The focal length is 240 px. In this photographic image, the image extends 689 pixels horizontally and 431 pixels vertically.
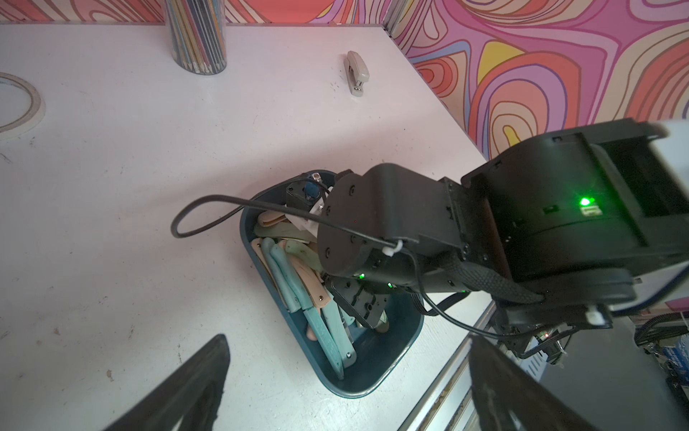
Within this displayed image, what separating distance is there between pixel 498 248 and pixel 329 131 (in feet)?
1.254

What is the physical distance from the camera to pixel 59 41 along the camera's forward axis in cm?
34.0

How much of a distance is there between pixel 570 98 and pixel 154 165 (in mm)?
783

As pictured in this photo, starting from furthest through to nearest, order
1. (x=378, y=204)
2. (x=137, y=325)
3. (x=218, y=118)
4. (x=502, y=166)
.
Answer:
(x=218, y=118) > (x=137, y=325) > (x=502, y=166) > (x=378, y=204)

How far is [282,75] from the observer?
48.2 cm

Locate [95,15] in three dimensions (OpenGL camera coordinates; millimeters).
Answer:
(-400, 294, -385)

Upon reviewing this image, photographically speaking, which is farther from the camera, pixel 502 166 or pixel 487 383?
pixel 502 166

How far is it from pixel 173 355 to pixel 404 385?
27.7cm

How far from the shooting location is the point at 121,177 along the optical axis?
299 mm

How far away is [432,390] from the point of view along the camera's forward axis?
1.080 ft

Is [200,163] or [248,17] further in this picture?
[248,17]

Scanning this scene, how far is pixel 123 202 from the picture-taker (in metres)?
0.288

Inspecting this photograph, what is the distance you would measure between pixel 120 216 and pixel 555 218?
0.401 metres

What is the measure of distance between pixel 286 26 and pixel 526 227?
0.667 meters

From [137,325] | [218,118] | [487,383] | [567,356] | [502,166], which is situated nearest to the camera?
[487,383]

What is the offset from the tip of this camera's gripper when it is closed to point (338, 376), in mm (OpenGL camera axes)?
(-7, -127, -182)

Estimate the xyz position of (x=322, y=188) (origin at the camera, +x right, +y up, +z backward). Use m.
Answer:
(-0.021, 0.021, -0.230)

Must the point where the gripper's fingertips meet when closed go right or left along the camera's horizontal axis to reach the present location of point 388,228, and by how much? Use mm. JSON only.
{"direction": "right", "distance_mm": 20}

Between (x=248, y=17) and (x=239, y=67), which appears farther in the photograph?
(x=248, y=17)

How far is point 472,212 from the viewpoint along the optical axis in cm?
14.5

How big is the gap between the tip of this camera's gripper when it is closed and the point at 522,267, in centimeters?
10.4

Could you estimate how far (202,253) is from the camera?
295 mm

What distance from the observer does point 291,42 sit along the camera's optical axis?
540 mm

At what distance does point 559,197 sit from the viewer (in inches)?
4.76

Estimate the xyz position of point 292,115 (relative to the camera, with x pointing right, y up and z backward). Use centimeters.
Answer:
(-9.8, 16.8, -44.7)

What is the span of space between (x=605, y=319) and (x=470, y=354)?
80 millimetres

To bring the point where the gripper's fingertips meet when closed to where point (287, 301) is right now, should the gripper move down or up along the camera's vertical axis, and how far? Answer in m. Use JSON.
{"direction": "down", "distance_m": 0.053}
